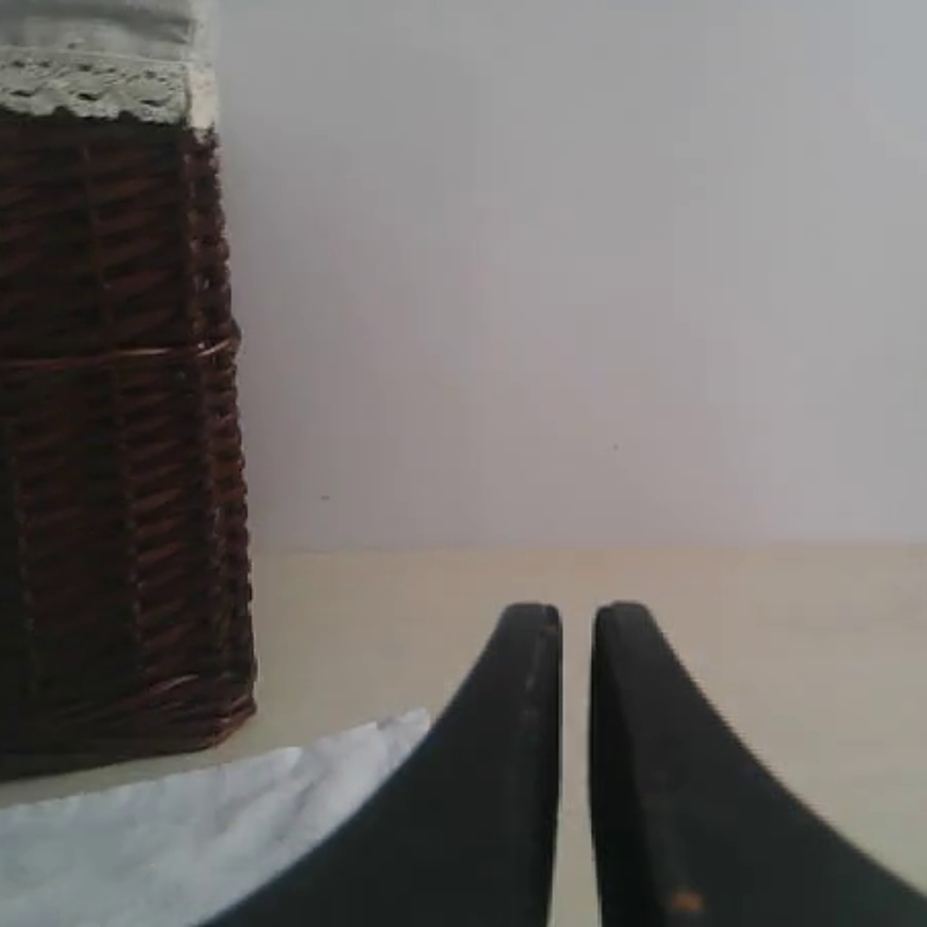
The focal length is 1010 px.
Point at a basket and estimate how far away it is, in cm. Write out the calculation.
Pixel: (86, 631)
Endpoints: (87, 117), (87, 764)
Size in pixels = 764 - 117 = 647 px
Real size ≈ 31.5 cm
Depth = focal length × real size / size in pixels = 1010 × 31.5 / 647 = 49.2 cm
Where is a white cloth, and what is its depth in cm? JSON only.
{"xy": [158, 854], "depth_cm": 45.2}
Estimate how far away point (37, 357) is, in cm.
44.7
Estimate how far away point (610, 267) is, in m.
0.70
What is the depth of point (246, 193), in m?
0.67
